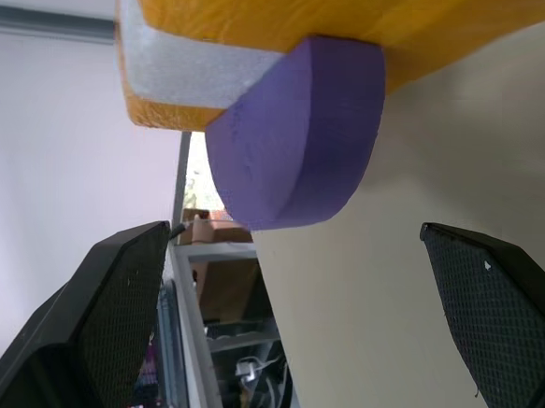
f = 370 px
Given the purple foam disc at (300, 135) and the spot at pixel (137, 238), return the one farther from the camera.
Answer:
the purple foam disc at (300, 135)
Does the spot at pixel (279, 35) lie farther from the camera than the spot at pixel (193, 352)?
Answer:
no
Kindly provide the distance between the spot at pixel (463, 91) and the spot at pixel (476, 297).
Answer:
8 cm
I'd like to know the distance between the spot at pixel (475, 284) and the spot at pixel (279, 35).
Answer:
7 cm
